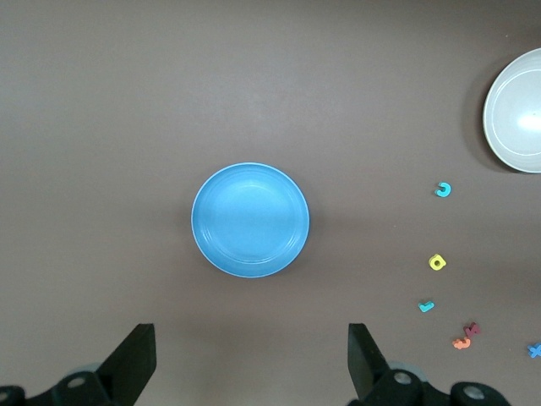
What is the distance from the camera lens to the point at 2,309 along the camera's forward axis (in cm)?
59.7

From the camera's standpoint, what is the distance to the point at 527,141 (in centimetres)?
55.7

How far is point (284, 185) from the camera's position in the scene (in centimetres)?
55.5

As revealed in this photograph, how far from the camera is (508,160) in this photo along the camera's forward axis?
1.802 ft

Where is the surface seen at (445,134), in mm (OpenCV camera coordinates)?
(295, -124, 555)

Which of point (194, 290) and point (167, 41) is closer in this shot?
point (167, 41)

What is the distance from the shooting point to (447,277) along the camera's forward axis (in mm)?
598

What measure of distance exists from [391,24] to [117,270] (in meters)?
0.629

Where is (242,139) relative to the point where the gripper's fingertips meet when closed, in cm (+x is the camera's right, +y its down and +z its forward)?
(-4.2, -17.6, 38.8)

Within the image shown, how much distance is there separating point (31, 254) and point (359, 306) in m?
0.602

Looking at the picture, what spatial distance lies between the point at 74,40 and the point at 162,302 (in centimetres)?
46.5

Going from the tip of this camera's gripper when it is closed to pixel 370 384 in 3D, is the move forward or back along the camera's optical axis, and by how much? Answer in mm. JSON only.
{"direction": "back", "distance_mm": 49}

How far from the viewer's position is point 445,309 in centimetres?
60.9

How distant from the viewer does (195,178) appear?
1.846 ft

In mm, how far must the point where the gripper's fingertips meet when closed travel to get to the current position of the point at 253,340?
488

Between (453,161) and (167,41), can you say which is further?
(453,161)

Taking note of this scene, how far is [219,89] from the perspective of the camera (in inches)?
21.19

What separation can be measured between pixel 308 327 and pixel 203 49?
52.0cm

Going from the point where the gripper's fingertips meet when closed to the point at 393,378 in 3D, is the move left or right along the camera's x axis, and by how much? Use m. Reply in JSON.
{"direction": "right", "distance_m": 0.049}

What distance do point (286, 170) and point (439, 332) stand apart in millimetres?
425

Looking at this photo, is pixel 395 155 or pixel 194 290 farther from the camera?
pixel 194 290

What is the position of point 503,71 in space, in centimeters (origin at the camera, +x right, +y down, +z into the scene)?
(36.9, -21.7, 52.1)

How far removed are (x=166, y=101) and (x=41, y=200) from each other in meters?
0.282

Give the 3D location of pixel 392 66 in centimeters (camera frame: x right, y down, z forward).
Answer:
(19.7, -23.1, 53.6)

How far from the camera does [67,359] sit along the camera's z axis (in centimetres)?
61.6
